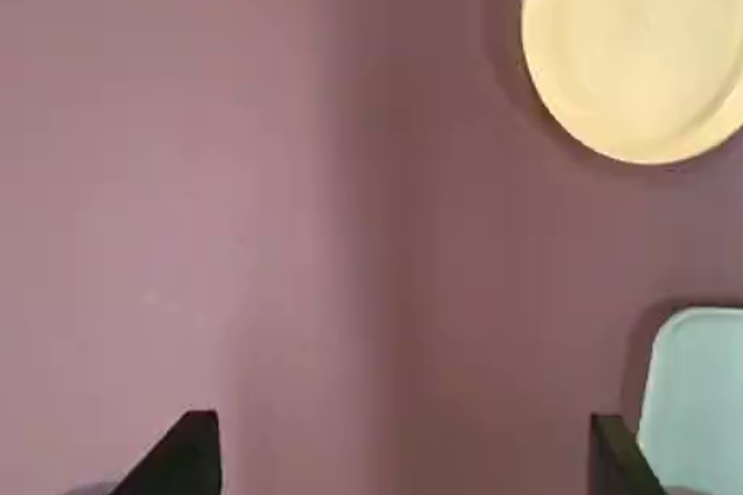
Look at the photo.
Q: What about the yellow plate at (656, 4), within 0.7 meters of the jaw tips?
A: Yes
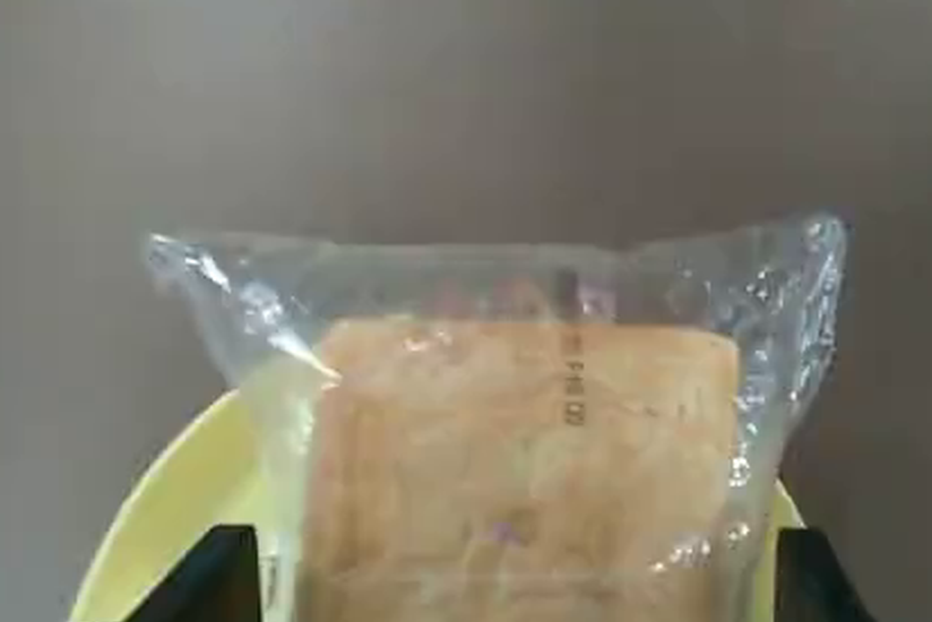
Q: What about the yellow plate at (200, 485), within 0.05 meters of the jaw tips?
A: No
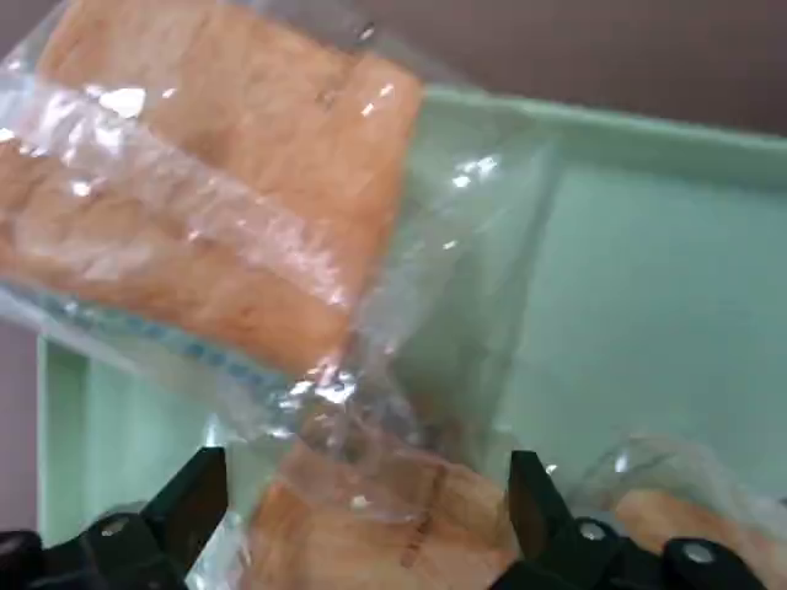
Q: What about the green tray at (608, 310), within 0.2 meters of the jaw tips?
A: Yes
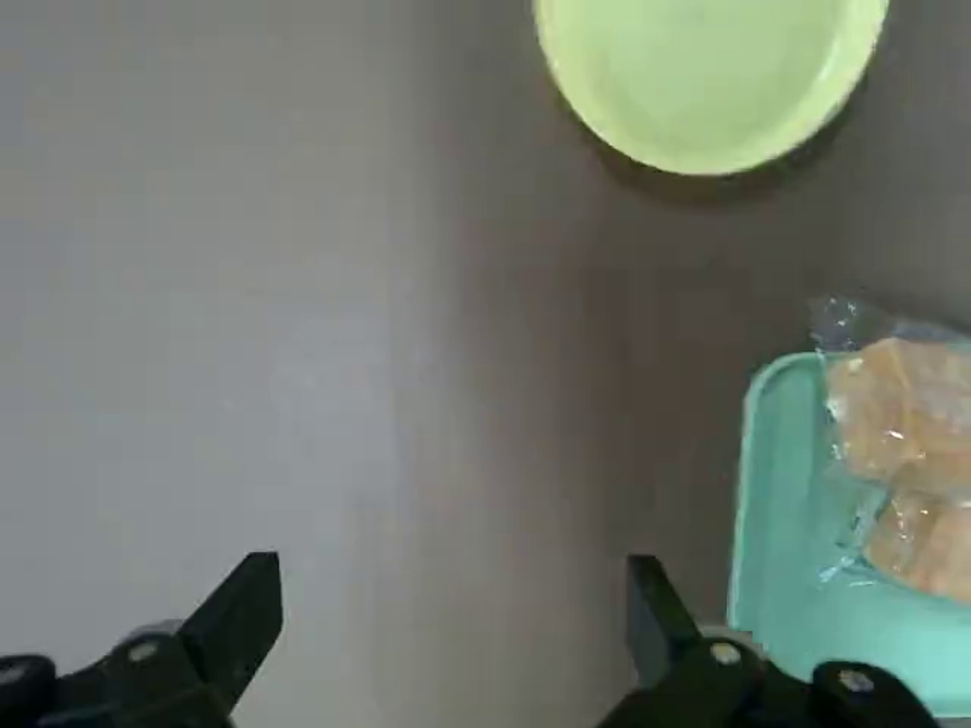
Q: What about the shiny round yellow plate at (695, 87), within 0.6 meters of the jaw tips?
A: Yes
